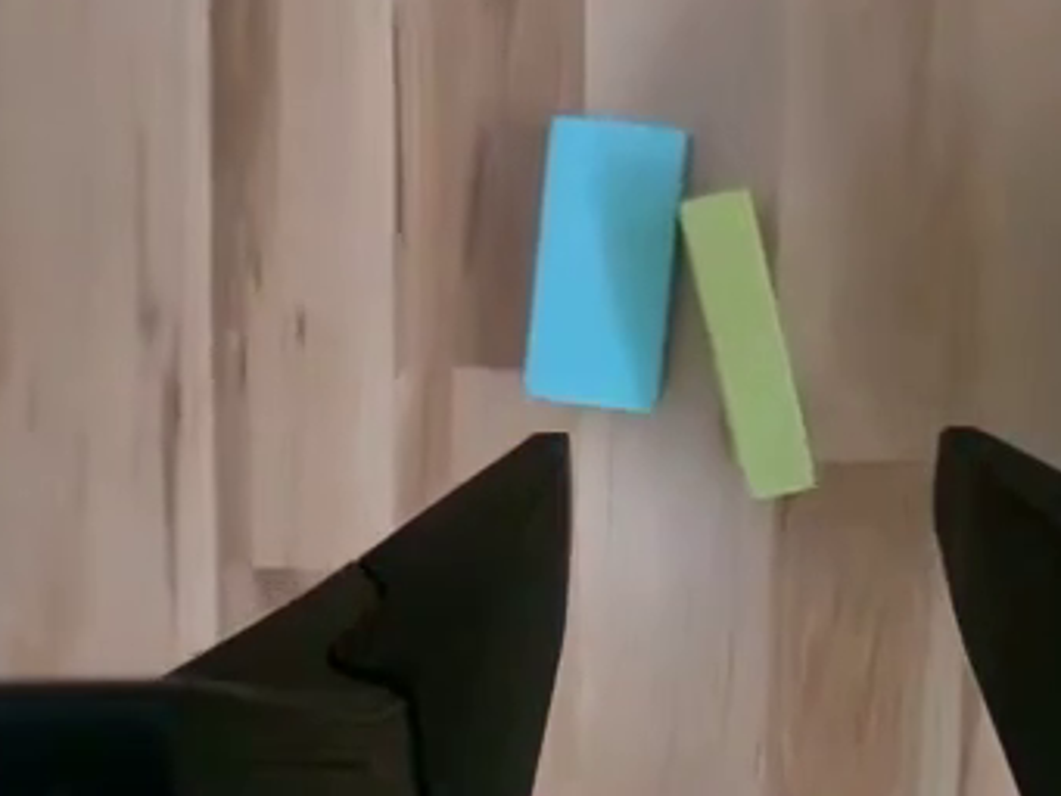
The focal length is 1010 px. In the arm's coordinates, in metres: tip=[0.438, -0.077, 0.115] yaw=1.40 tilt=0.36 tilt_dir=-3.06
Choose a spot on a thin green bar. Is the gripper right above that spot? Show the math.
Thin green bar: at (751, 343)
Where the gripper would land: (765, 387)
Gap right in the picture ≈ -0.004 m
Gap up in the picture ≈ 0.009 m
Picture right, in the arm's axes = (cos(yaw), sin(yaw)) = (cos(1.40), sin(1.40)) = (0.170, 0.985)
Picture up, in the arm's axes = (-sin(yaw), cos(yaw)) = (-0.985, 0.170)
Move = gap right × picture right + gap up × picture up = -0.004 × (0.170, 0.985) + 0.009 × (-0.985, 0.170) = (-0.010, -0.002) m
New position = tip + move = (0.438, -0.077) + (-0.010, -0.002) = (0.428, -0.079) m
Length of the move = √((-0.010)² + (-0.002)²) = 0.010 m
Lined up (within 0.02 m)? 0.010 < 0.02, so yes
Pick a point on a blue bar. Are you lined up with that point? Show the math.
Blue bar: at (605, 262)
Where the gripper would land: (765, 387)
Gap right in the picture ≈ -0.035 m
Gap up in the picture ≈ 0.024 m
Picture right, in the arm's axes = (cos(yaw), sin(yaw)) = (cos(1.40), sin(1.40)) = (0.170, 0.985)
Picture up, in the arm's axes = (-sin(yaw), cos(yaw)) = (-0.985, 0.170)
Move = gap right × picture right + gap up × picture up = -0.035 × (0.170, 0.985) + 0.024 × (-0.985, 0.170) = (-0.030, -0.030) m
New position = tip + move = (0.438, -0.077) + (-0.030, -0.030) = (0.408, -0.107) m
Length of the move = √((-0.030)² + (-0.030)²) = 0.042 m
Lined up (within 0.02 m)? 0.042 ≥ 0.02, so no
